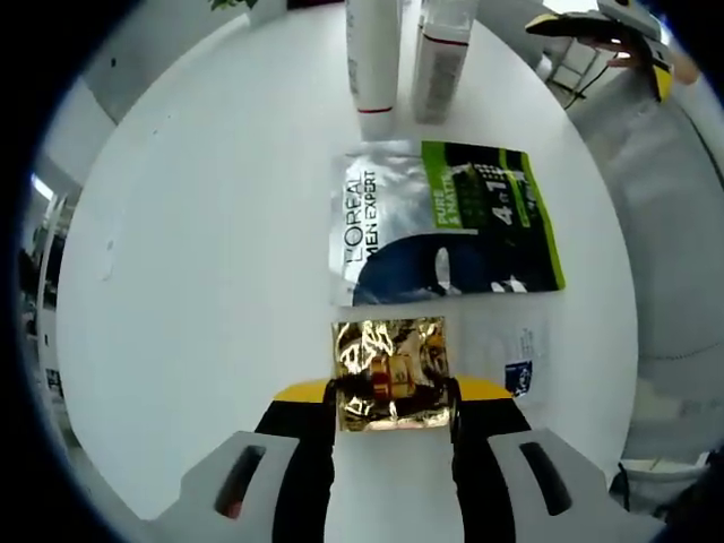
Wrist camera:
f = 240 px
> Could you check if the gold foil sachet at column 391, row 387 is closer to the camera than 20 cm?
yes
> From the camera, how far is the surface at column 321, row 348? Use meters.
~0.128 m
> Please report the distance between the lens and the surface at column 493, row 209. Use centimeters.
~14.4 cm
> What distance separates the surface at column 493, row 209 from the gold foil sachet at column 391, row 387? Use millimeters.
~128 mm
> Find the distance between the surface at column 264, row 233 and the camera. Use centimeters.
~14.3 cm
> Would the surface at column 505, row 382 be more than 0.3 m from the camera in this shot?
no
